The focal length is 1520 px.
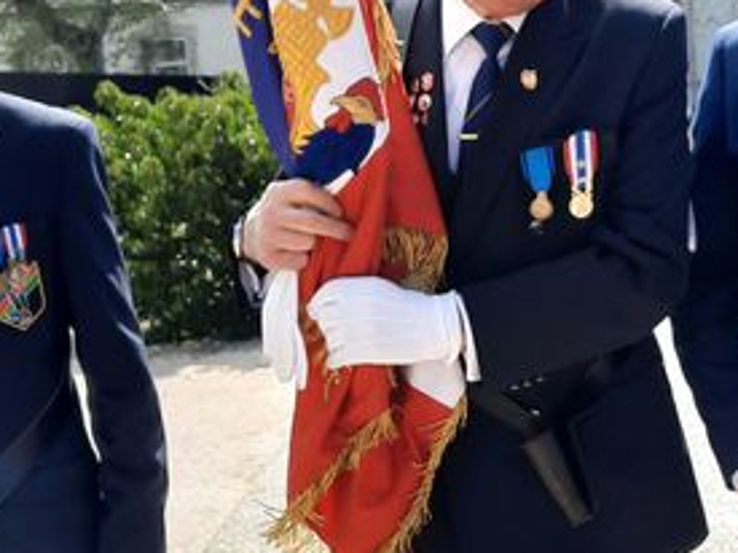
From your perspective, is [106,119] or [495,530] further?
[106,119]

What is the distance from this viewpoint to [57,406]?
113 inches

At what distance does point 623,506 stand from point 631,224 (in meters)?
0.49

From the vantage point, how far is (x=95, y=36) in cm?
2958

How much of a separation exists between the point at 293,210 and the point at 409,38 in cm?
43

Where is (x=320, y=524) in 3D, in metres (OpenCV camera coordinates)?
(-0.08, 0.41, 2.52)

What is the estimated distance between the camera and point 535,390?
2.51 metres

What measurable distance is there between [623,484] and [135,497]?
2.93 feet

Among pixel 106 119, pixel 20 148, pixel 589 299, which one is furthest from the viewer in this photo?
pixel 106 119

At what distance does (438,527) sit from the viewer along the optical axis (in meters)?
2.60

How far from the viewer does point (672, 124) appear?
2474 millimetres

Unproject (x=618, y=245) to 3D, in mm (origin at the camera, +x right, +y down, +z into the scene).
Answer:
(399, -49, 2405)

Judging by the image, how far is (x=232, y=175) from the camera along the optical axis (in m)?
10.4

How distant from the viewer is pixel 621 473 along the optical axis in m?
2.55

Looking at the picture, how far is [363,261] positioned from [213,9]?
31.4 m

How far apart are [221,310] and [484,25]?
8.11m

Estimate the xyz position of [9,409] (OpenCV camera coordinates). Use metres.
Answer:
(-0.63, 0.23, 2.75)

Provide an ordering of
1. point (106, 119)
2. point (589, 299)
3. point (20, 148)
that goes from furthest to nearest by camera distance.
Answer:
point (106, 119), point (20, 148), point (589, 299)

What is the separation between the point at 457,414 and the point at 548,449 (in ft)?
0.57

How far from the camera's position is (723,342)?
2673mm

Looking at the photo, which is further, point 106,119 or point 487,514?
point 106,119

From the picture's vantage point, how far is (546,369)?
2408 mm

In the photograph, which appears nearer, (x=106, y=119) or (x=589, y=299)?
(x=589, y=299)
